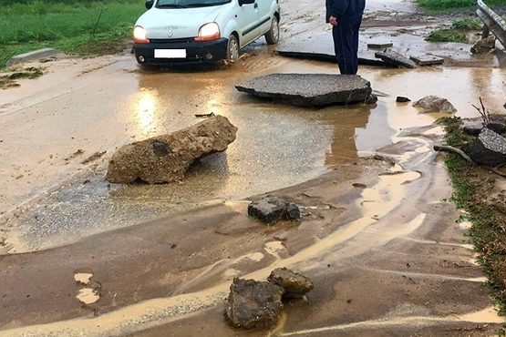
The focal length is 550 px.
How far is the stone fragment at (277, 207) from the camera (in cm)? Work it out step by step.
Edge pixels: (246, 210), (301, 210)
True size ≈ 38.1 cm
Apparent size = 301 - 246 = 55 px
Distance from the camera = focal length * true size / apparent size = 550 * 38.1 / 55 = 381.0 cm
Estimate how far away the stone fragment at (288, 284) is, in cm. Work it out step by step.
Edge pixels: (277, 268), (304, 295)
True size ≈ 20.4 cm
Apparent size = sqrt((304 - 277)^2 + (295 - 268)^2) = 38 px
Distance from the camera = focal length * true size / apparent size = 550 * 20.4 / 38 = 295.3 cm
